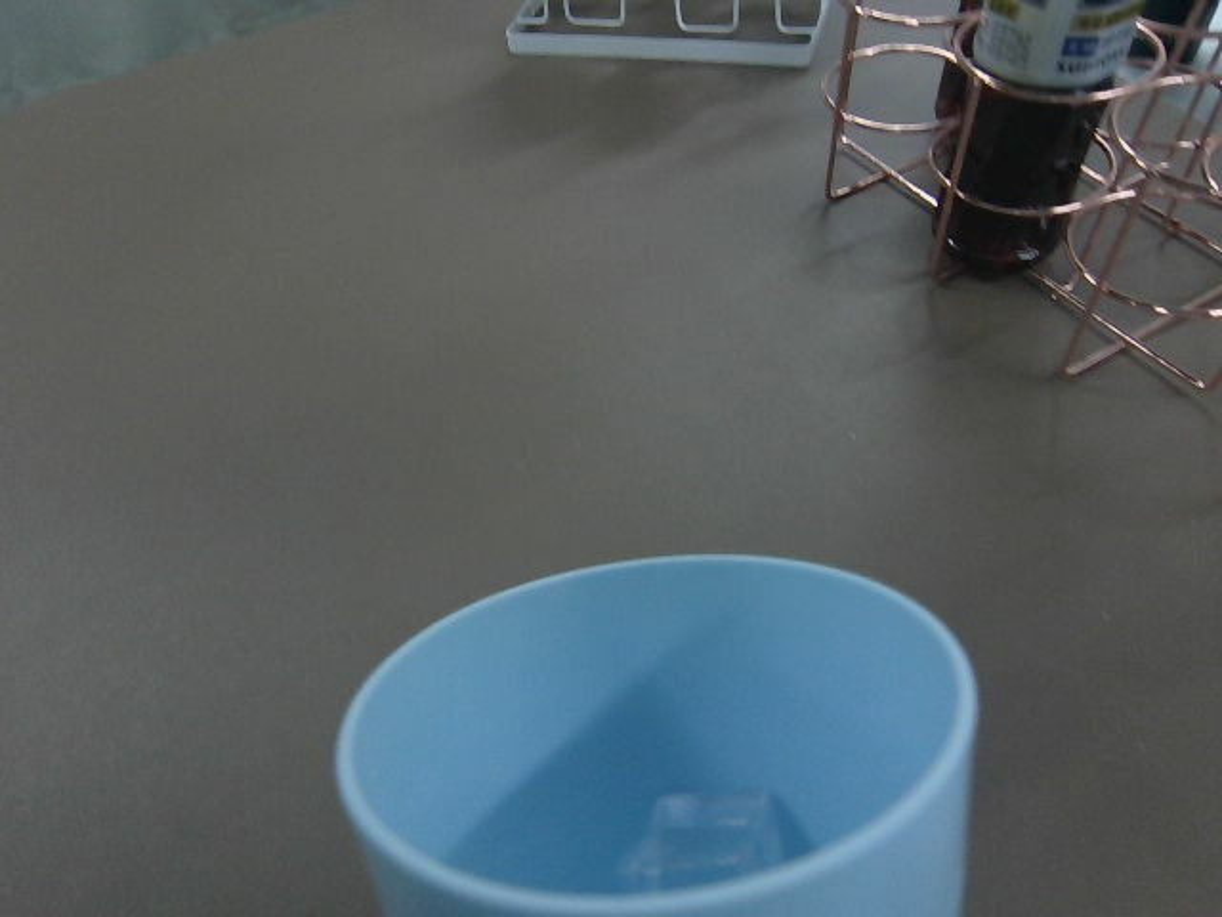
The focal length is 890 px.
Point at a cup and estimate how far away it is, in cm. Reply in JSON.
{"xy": [728, 698], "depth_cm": 18.5}
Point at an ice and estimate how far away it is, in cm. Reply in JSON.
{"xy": [701, 839], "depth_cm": 17.9}
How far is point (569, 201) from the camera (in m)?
0.55
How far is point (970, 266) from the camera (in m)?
0.47
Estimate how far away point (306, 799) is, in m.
0.33
